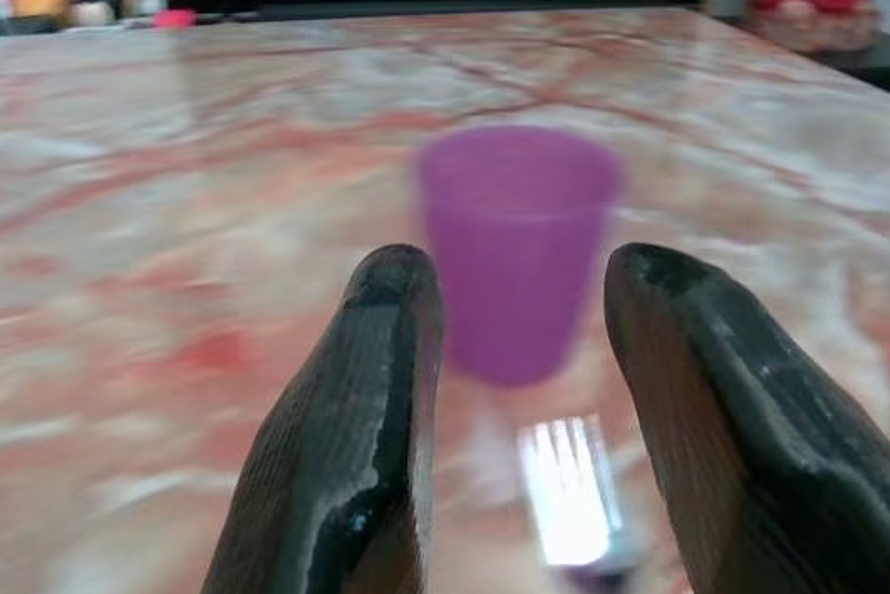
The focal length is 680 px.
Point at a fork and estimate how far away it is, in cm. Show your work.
Pixel: (574, 492)
Edges: (535, 530), (621, 508)
Apparent span = √((621 − 535)² + (530 − 508)²) = 89 px
Actual span ≈ 2.9 cm
Distance = focal length × actual span / apparent span = 680 × 2.9 / 89 = 22.2 cm
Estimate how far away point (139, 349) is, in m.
0.277
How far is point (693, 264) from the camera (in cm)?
8.6
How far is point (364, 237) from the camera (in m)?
0.358
